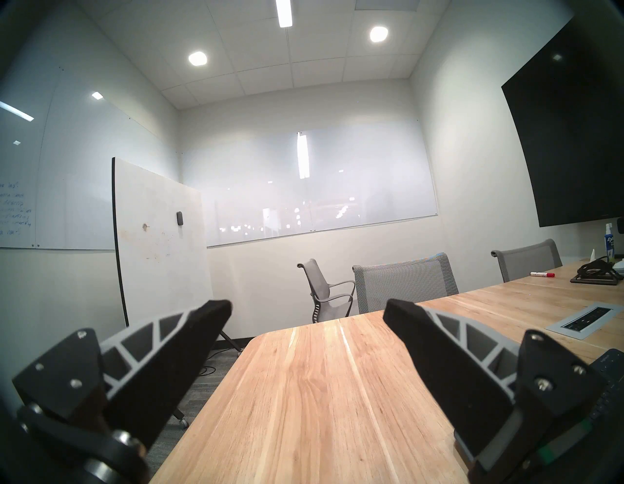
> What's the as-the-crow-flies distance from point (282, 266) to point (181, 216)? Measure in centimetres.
About 120.2 centimetres, straight-line.
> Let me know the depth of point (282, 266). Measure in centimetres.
About 275.3 centimetres.
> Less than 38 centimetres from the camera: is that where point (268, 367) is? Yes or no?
No.
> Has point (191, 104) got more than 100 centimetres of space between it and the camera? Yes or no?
Yes.
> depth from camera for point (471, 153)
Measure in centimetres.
About 200.0 centimetres from the camera.
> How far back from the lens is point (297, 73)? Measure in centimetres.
Depth: 258.1 centimetres.
